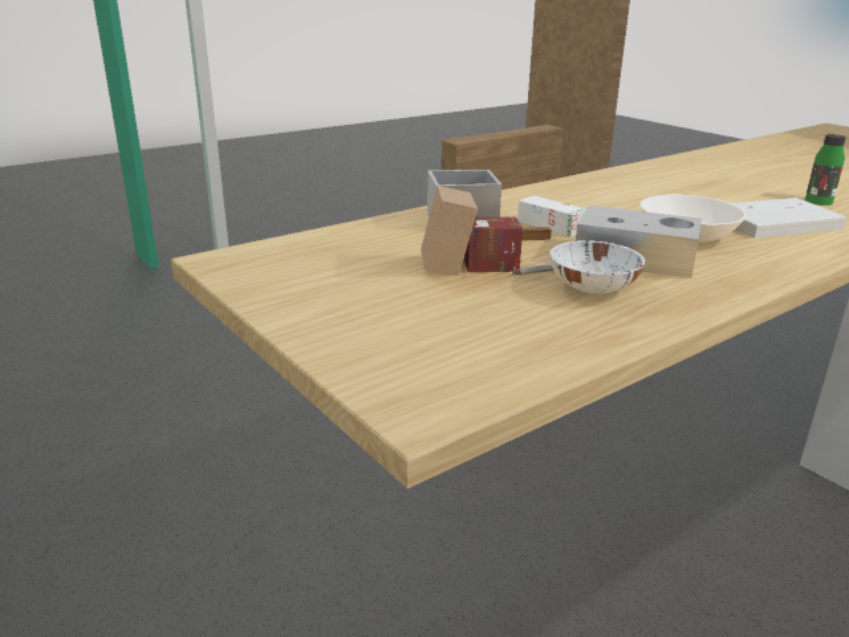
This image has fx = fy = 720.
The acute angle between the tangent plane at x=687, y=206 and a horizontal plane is 55°.
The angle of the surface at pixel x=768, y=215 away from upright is 90°.
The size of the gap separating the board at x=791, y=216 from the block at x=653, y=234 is 133 millimetres.
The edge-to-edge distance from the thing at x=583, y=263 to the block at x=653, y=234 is 22 millimetres.
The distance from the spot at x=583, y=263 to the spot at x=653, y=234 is 94 millimetres.
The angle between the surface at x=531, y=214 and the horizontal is 90°.
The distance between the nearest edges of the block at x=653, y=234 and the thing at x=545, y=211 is 21 millimetres.
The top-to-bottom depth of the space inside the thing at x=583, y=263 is 38 millimetres.
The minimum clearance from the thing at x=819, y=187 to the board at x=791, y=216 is 57 millimetres.
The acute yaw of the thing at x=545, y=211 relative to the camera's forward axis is 46°.
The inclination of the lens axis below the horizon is 26°.
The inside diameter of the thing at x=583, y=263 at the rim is 104 millimetres.
